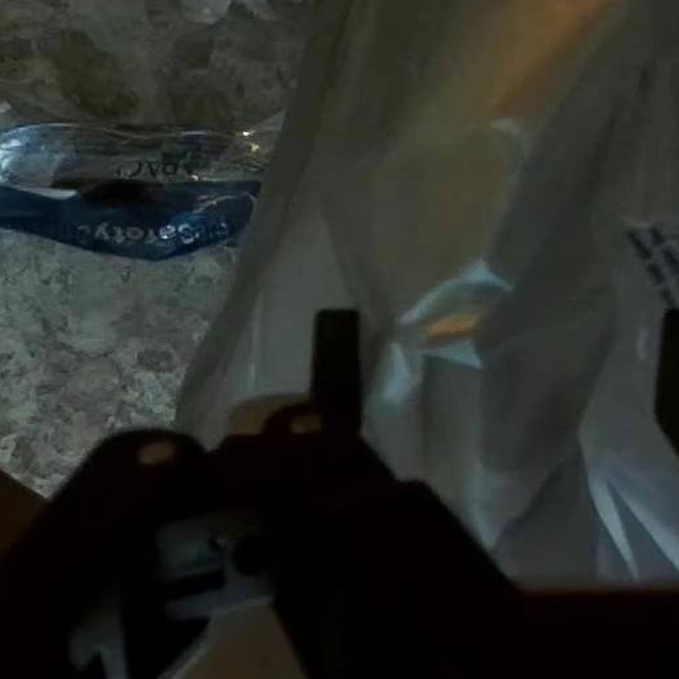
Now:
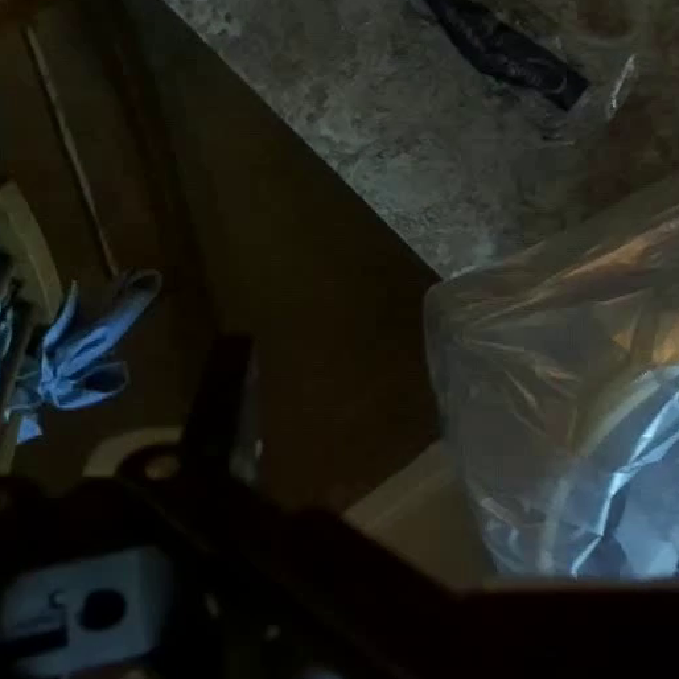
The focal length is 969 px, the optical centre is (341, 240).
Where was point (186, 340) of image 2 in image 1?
out of view
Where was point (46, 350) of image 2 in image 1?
out of view
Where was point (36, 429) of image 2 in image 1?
out of view
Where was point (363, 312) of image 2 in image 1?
hidden
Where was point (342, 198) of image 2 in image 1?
hidden
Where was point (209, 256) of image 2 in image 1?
out of view
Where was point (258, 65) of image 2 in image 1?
out of view
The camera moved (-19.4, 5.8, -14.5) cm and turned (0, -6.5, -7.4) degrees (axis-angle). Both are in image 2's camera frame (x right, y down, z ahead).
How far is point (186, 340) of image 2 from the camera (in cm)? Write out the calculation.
Match in image 1: out of view, so can't triangulate
Depth ≈ 126.1 cm
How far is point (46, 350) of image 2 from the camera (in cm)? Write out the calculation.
Match in image 1: out of view, so can't triangulate
Depth ≈ 88.5 cm
